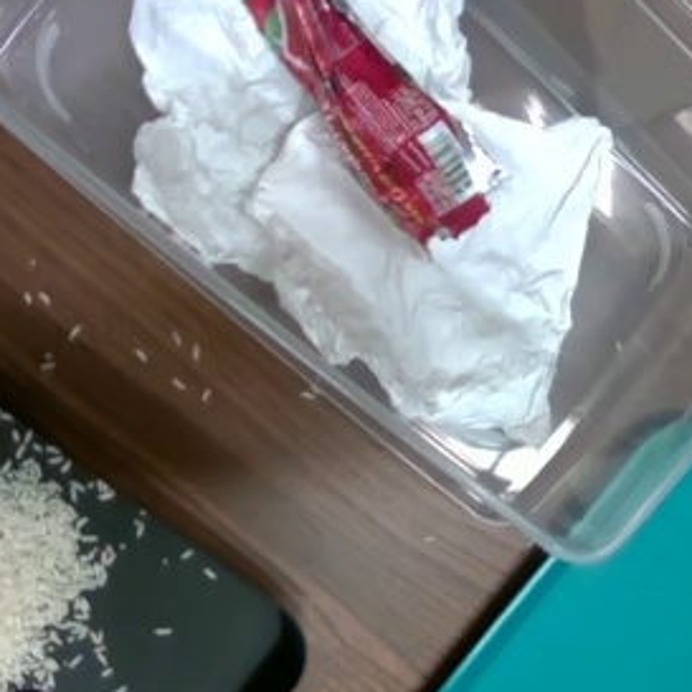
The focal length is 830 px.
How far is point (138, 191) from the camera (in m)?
0.32
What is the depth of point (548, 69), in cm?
37.4
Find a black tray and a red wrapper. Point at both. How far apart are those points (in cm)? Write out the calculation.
Black tray: at (211, 675), depth: about 37.4 cm
Red wrapper: at (419, 163), depth: about 34.3 cm
Difference in the image plane: about 24.2 cm
Depth difference = 37.4 - 34.3 = 3.1 cm
Distance = sqrt(difference in the image plane^2 + depth difference^2) = sqrt(24.2^2 + 3.1^2) = 24.4 cm
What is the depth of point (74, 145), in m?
0.34
